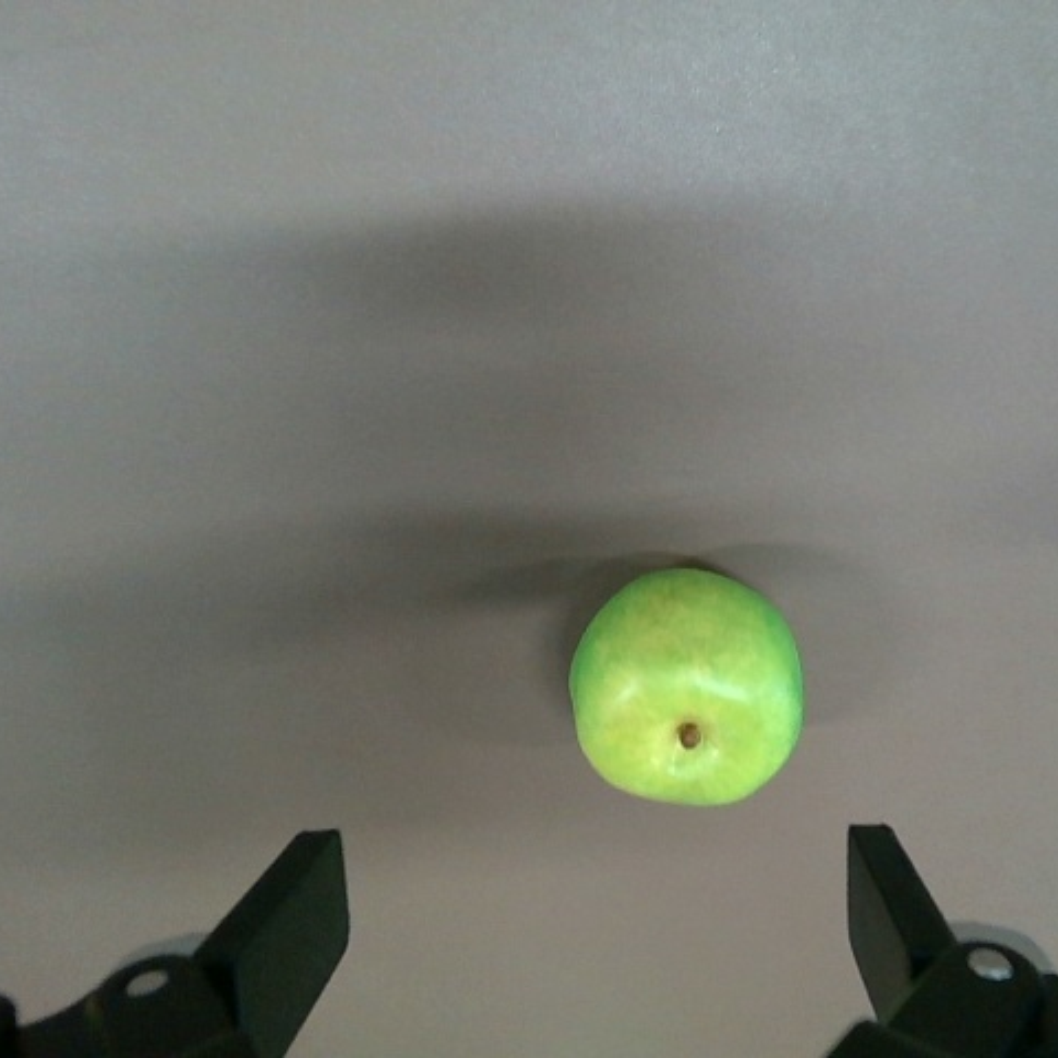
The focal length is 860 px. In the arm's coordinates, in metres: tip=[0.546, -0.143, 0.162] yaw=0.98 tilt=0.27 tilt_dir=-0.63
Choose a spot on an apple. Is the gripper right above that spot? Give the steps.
Apple: at (686, 688)
Where the gripper would land: (622, 524)
Gap right in the image ≈ 0.021 m
Gap up in the image ≈ -0.032 m
Image right, in the arm's axes = (cos(yaw), sin(yaw)) = (cos(0.98), sin(0.98)) = (0.557, 0.830)
Image up, in the arm's axes = (-sin(yaw), cos(yaw)) = (-0.830, 0.557)
Move = gap right × image right + gap up × image up = 0.021 × (0.557, 0.830) + (-0.032) × (-0.830, 0.557) = (0.038, 0.000) m
New position = tip + move = (0.546, -0.143) + (0.038, 0.000) = (0.584, -0.143) m
Length of the move = √(0.038² + 0.000²) = 0.038 m
Lined up (within 0.02 m)? 0.038 ≥ 0.02, so no
